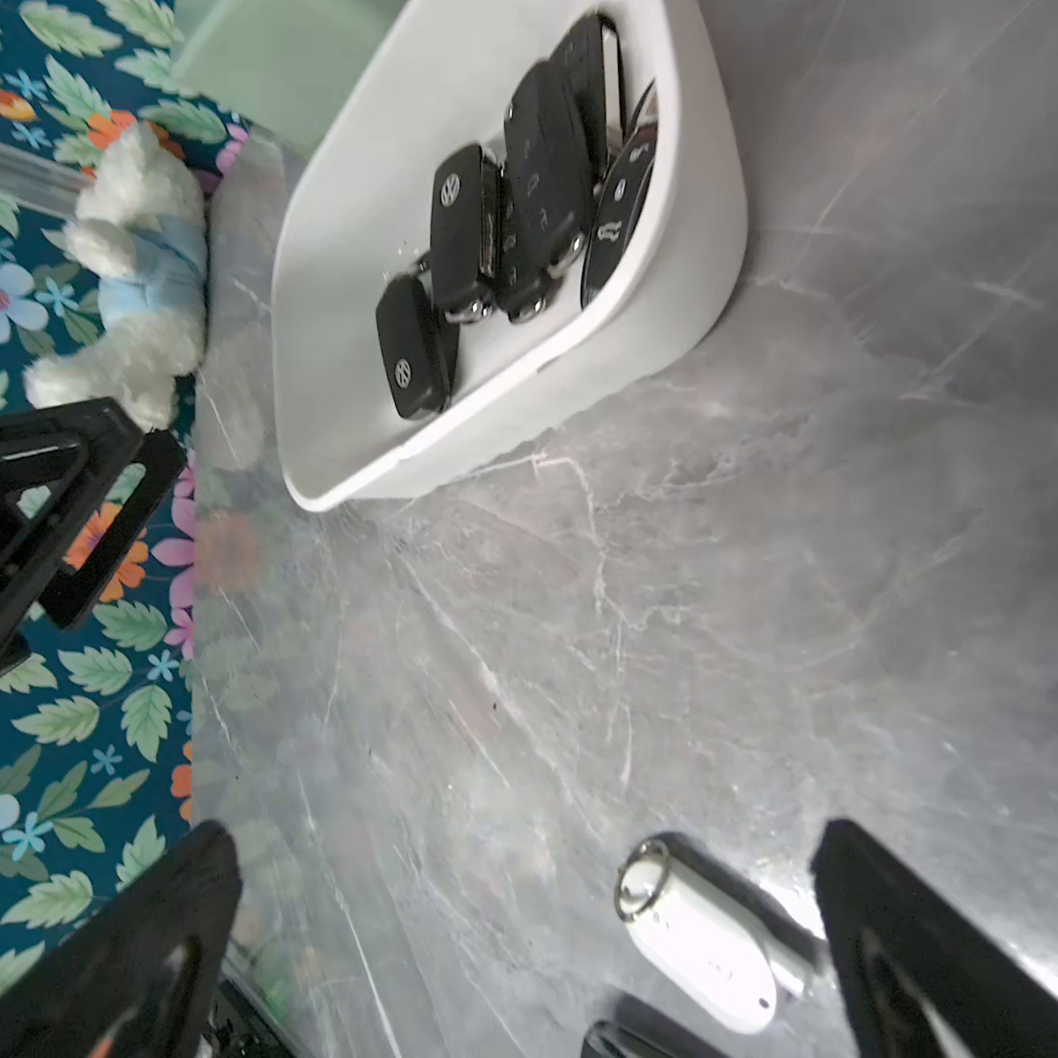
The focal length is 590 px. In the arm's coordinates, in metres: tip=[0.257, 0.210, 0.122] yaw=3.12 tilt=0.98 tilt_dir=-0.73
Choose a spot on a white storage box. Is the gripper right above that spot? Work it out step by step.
White storage box: at (460, 49)
Where the gripper would land: (813, 738)
Gap right in the picture ~ -0.108 m
Gap up in the picture ~ 0.243 m
Picture right, in the arm's axes = (cos(yaw), sin(yaw)) = (cos(3.12), sin(3.12)) = (-1.000, 0.022)
Picture up, in the arm's axes = (-sin(yaw), cos(yaw)) = (-0.022, -1.000)
Move = gap right * picture right + gap up * picture up = -0.108 * (-1.000, 0.022) + 0.243 * (-0.022, -1.000) = (0.103, -0.245) m
Target = tip + move = (0.257, 0.210) + (0.103, -0.245) = (0.360, -0.035) m
Length of the move = sqrt(0.103**2 + (-0.245)**2) = 0.266 m
Lined up (within 0.02 m)? 0.266 >= 0.02, so no
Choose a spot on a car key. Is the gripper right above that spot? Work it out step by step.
Car key: at (466, 178)
Where the gripper would land: (813, 738)
Gap right in the picture ~ -0.118 m
Gap up in the picture ~ 0.200 m
Picture right, in the arm's axes = (cos(yaw), sin(yaw)) = (cos(3.12), sin(3.12)) = (-1.000, 0.022)
Picture up, in the arm's axes = (-sin(yaw), cos(yaw)) = (-0.022, -1.000)
Move = gap right * picture right + gap up * picture up = -0.118 * (-1.000, 0.022) + 0.200 * (-0.022, -1.000) = (0.114, -0.203) m
Target = tip + move = (0.257, 0.210) + (0.114, -0.203) = (0.371, 0.007) m
Length of the move = sqrt(0.114**2 + (-0.203)**2) = 0.233 m
Lined up (within 0.02 m)? 0.233 >= 0.02, so no
